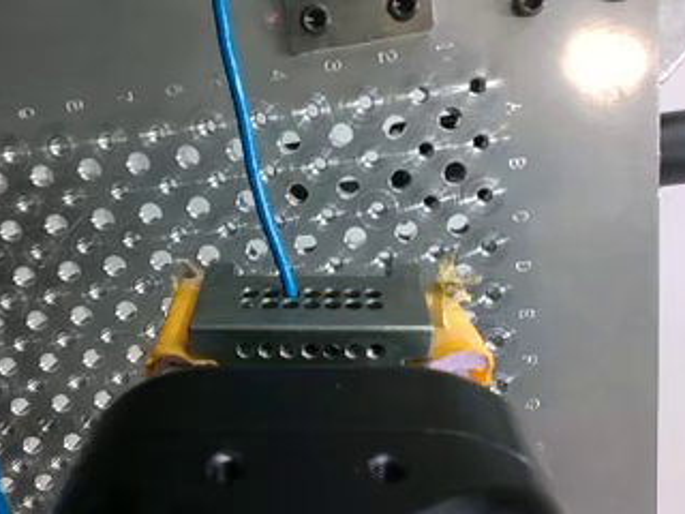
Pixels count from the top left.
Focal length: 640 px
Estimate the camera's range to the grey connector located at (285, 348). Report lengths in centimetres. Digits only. 11.4
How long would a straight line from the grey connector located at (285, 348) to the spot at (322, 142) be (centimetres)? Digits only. 14.1
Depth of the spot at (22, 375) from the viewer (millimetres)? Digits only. 279
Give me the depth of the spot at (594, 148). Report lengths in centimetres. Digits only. 23.9
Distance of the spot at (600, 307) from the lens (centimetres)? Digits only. 25.6
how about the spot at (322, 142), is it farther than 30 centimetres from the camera no
